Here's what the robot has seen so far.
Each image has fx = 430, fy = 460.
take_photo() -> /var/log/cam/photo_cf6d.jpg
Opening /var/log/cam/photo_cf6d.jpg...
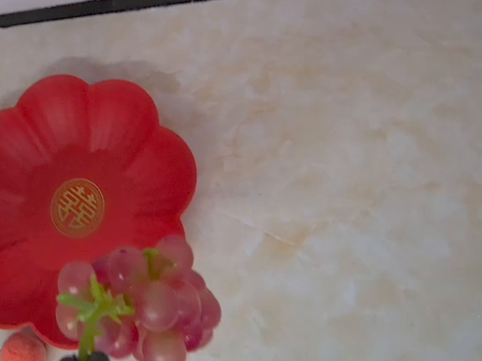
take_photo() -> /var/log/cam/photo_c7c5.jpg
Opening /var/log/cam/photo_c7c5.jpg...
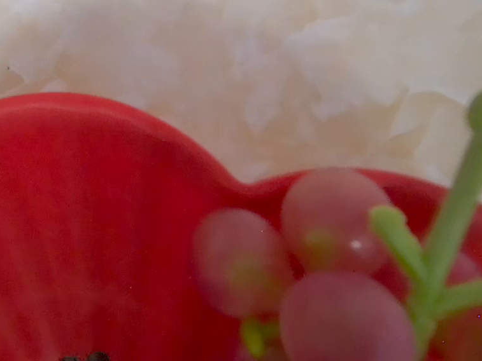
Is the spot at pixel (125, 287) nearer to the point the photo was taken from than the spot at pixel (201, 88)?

yep

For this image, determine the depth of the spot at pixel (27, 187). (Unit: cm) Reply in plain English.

Around 9.1 centimeters.

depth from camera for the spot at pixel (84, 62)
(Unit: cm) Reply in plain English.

Roughly 13.7 centimeters from the viewpoint.

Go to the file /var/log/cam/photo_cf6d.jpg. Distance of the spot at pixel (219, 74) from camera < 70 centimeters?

yep

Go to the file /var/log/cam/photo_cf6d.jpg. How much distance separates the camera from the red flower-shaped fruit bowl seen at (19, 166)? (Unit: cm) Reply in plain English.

The camera is 43.1 centimeters from the red flower-shaped fruit bowl seen at (19, 166).

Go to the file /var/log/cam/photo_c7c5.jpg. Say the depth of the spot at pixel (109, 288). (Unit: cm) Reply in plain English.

It's roughly 11.5 centimeters from the lens.

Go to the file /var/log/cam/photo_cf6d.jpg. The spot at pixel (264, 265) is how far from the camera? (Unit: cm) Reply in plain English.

The depth is 43.3 centimeters.

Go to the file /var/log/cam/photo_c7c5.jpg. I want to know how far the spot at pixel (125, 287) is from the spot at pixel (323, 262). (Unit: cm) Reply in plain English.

Somewhere around 5.5 centimeters.

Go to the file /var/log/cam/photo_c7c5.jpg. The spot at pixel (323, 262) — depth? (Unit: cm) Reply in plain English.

The spot at pixel (323, 262) sits about 8.4 centimeters away.

